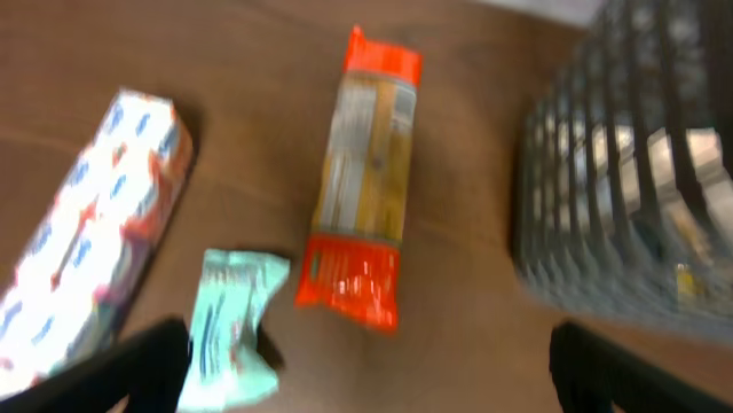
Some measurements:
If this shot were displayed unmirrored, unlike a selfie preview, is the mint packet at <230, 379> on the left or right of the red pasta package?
Left.
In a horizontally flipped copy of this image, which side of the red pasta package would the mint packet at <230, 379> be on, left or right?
Right.
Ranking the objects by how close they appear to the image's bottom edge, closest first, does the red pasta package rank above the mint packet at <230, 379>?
No.
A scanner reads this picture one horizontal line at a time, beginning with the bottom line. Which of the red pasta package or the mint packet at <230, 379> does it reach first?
The mint packet.
